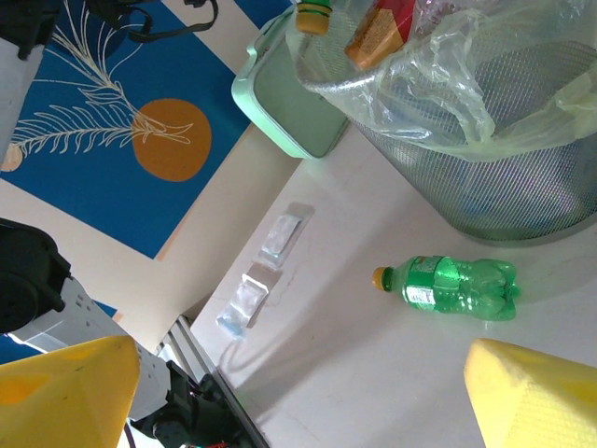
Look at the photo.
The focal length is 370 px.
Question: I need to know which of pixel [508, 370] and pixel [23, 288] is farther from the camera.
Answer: pixel [23, 288]

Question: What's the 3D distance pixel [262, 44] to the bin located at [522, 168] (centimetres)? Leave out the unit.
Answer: 51.5

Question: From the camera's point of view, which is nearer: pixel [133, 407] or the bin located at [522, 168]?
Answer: bin located at [522, 168]

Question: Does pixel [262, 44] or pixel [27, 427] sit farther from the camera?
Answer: pixel [262, 44]

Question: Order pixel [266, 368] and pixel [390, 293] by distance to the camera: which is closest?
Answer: pixel [390, 293]

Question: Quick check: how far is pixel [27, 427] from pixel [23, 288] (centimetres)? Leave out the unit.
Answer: 31.7

